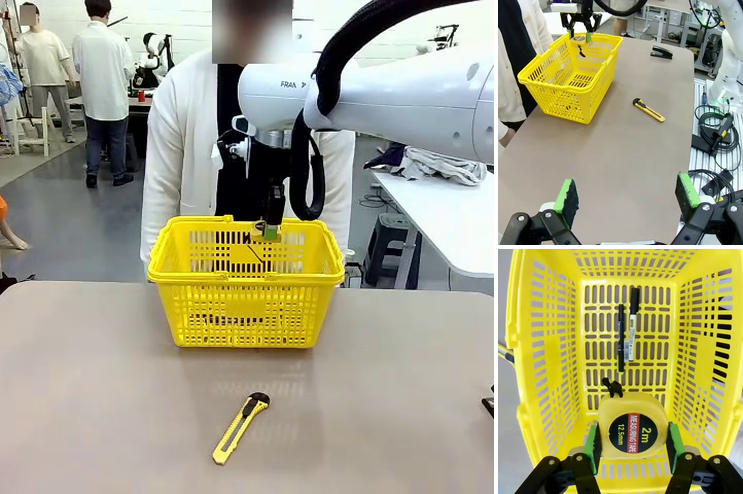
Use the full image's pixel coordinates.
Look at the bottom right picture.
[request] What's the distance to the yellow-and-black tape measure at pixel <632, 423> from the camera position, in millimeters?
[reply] approximately 125 millimeters
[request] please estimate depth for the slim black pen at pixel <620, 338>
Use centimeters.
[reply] approximately 33.3 centimeters
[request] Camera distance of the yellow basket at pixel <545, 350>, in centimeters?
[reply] approximately 22.0 centimeters
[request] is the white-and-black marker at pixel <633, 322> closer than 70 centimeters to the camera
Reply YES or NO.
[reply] YES
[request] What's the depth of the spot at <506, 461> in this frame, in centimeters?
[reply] approximately 43.1 centimeters
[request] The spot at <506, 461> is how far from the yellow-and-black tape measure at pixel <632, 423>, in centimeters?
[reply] approximately 52.0 centimeters
